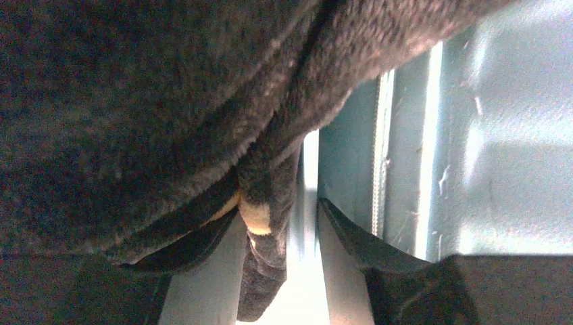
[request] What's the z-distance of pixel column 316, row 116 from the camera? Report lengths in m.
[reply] 0.076 m
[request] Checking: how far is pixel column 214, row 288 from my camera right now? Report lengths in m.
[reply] 0.079 m
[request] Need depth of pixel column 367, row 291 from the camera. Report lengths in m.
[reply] 0.058 m
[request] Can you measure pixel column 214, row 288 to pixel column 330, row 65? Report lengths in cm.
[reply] 6.5 cm
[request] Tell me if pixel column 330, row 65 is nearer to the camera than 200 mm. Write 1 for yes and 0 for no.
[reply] 1
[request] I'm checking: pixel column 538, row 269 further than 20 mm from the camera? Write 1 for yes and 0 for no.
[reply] 1
